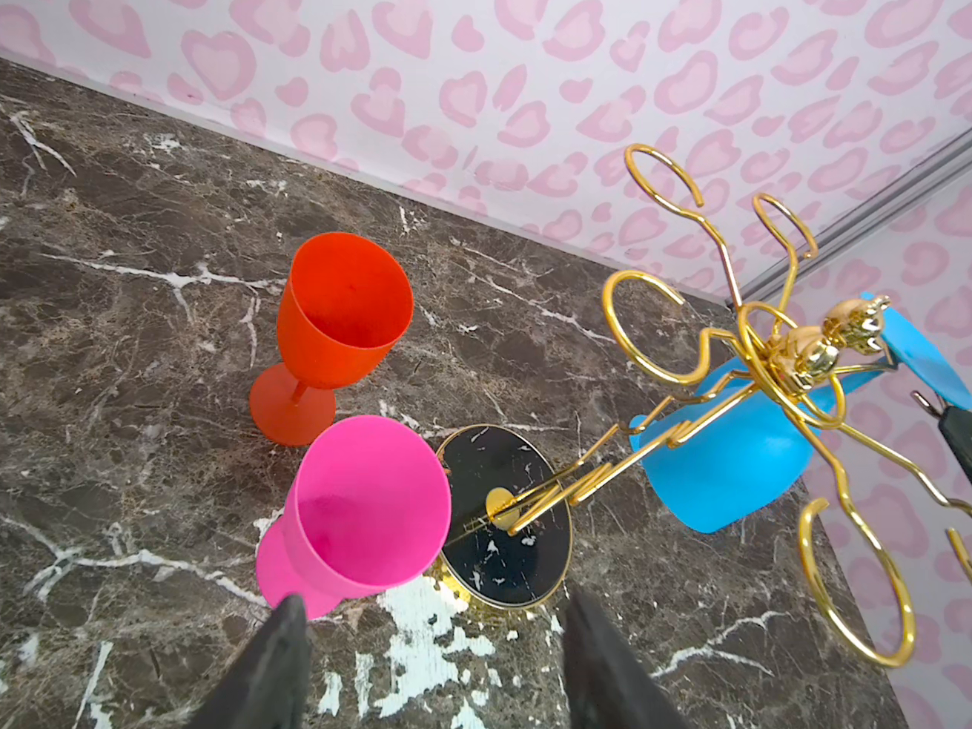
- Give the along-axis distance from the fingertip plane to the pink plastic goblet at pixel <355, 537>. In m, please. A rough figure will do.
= 0.18
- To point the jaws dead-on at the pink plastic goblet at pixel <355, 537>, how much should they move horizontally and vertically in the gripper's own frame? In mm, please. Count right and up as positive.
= (-49, -176)
